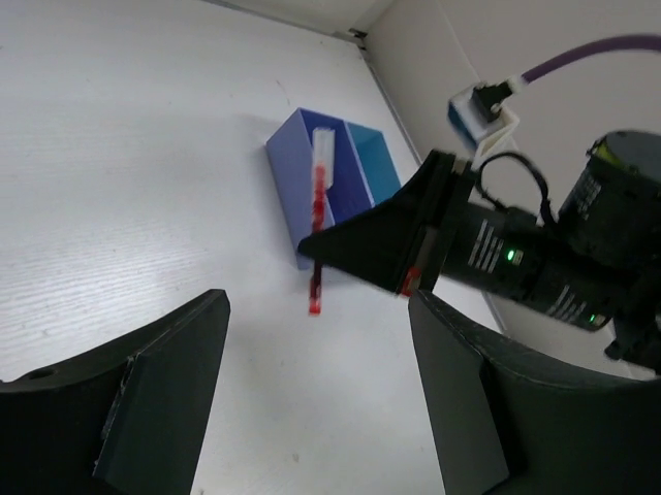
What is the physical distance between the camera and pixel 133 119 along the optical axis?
15.10 inches

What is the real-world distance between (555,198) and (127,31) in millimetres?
641

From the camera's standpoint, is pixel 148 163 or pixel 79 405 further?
pixel 148 163

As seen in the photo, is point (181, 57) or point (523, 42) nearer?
point (181, 57)

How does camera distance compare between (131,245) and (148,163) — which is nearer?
(131,245)

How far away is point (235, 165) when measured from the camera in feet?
1.464

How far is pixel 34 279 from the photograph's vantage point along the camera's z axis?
0.282 meters

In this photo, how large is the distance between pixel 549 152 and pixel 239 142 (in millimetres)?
493

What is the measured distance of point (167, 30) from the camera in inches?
17.99

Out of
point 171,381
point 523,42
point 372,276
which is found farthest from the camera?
point 523,42

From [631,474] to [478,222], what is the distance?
219mm

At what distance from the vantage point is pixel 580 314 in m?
0.240

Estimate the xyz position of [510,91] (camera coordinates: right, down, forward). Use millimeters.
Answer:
(114, -105, 259)

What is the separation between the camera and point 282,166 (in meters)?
0.464

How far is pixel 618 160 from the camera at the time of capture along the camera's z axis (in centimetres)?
19.0

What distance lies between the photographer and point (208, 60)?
482 mm

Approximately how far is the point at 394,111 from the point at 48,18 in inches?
22.28

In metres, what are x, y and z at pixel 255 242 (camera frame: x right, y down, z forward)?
(-0.081, -0.011, 0.424)

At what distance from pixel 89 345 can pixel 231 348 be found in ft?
0.371

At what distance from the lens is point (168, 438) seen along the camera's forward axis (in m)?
0.096

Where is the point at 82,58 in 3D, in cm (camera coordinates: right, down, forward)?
(-23.4, -18.2, 37.3)

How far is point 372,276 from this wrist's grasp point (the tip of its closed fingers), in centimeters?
13.1

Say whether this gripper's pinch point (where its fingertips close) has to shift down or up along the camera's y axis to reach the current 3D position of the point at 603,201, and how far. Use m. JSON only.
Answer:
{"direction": "up", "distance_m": 0.042}

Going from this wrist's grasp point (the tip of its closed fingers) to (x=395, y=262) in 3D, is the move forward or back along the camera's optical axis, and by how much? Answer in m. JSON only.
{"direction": "forward", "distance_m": 0.122}

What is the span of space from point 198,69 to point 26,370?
0.358 m

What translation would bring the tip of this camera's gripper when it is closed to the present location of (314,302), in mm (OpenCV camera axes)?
(-8, 21, 152)

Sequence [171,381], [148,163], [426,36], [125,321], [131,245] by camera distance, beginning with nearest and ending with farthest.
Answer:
[171,381] < [125,321] < [131,245] < [148,163] < [426,36]
